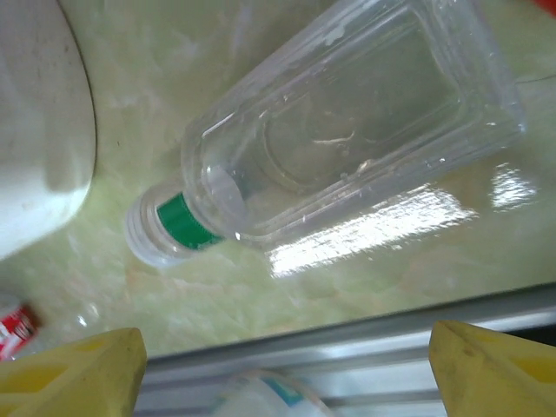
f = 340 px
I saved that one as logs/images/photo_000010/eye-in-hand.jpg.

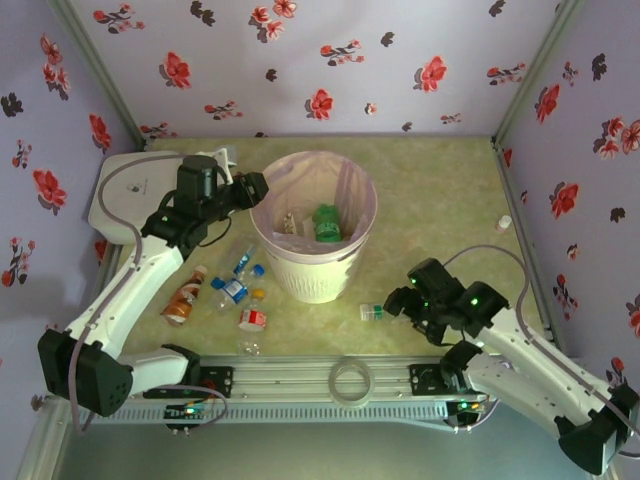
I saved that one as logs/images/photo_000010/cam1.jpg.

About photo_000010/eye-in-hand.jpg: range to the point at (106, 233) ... 24.0 centimetres
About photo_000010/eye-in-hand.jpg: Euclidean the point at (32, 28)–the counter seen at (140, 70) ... 5.1 centimetres
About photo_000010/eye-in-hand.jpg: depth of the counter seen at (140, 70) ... 17.8 centimetres
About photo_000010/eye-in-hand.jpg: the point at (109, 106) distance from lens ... 19.5 centimetres
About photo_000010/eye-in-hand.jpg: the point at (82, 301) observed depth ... 28.7 centimetres
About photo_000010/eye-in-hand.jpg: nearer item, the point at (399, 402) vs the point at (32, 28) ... The point at (32, 28)
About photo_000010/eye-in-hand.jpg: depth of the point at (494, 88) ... 12.4 centimetres
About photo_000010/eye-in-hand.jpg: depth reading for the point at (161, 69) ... 17.3 centimetres
